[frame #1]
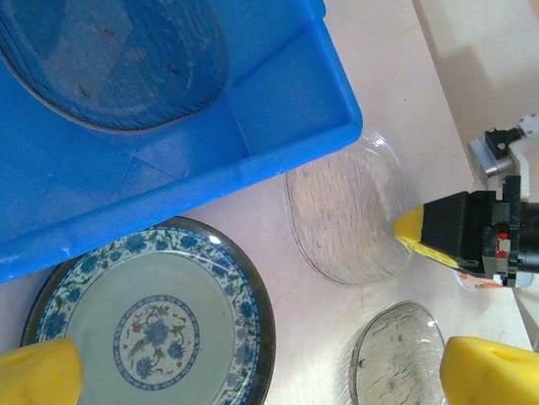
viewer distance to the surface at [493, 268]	301 millimetres.
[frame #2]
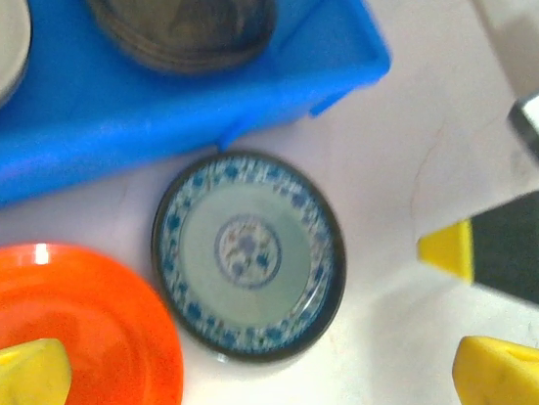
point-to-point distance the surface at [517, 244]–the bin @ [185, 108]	177 millimetres.
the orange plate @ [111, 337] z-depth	216 millimetres.
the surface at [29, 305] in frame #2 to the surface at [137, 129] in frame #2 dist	120 millimetres.
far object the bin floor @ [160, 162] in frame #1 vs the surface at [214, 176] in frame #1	The bin floor @ [160, 162] in frame #1.
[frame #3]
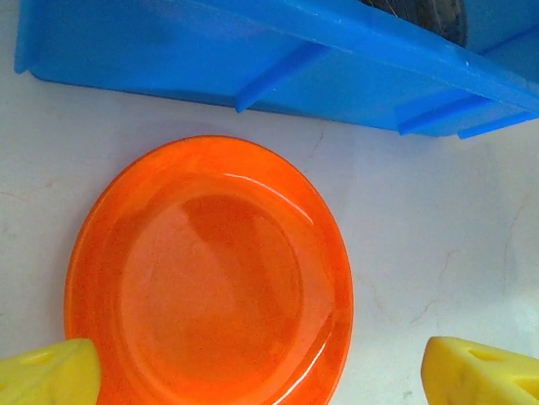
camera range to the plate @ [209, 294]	178 millimetres.
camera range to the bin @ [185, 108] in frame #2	178 millimetres.
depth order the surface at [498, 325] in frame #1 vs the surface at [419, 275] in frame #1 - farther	The surface at [498, 325] in frame #1.
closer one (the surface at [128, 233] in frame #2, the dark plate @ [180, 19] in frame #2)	The surface at [128, 233] in frame #2.
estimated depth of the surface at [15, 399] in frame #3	62 millimetres.
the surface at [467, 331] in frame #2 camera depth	373 millimetres.
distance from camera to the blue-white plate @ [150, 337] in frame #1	219 millimetres.
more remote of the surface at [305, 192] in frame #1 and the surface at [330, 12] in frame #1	The surface at [330, 12] in frame #1.
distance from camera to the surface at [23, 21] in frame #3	112 millimetres.
